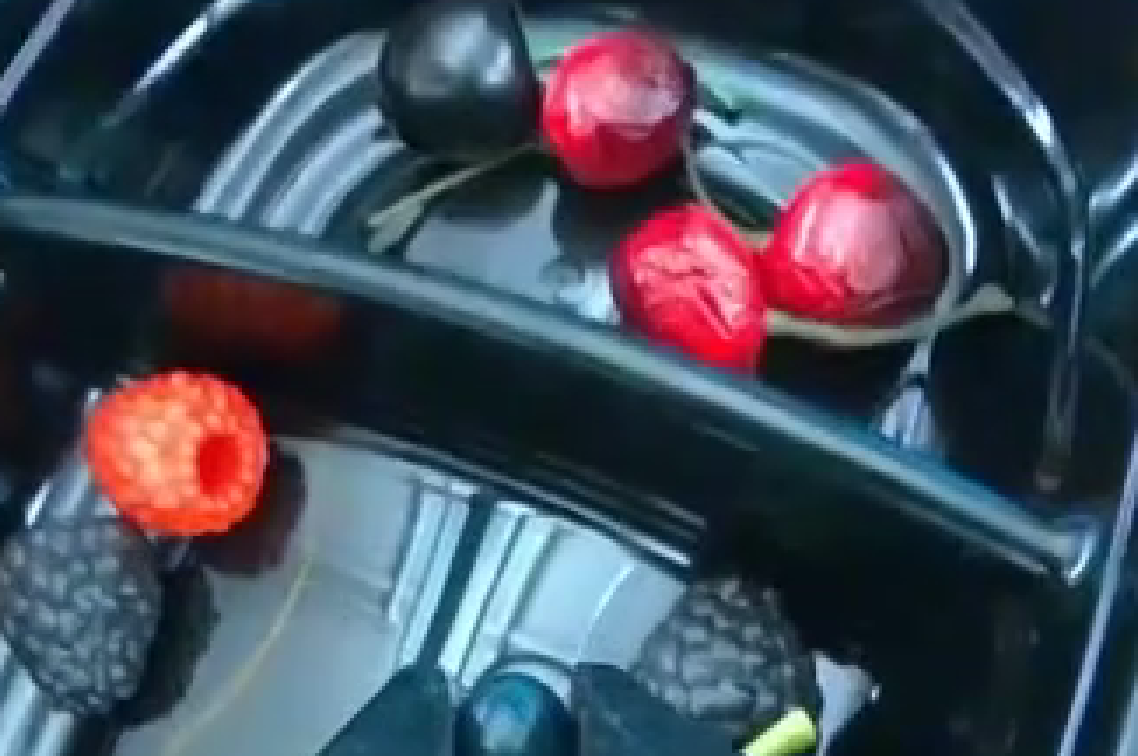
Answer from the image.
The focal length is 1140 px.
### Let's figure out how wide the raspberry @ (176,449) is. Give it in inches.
Approximately 1.0 in.

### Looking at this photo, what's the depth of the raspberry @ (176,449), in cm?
Approximately 15.5 cm.

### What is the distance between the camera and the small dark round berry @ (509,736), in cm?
Approximately 9.9 cm.

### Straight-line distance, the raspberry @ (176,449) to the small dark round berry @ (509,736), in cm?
Approximately 7.5 cm.

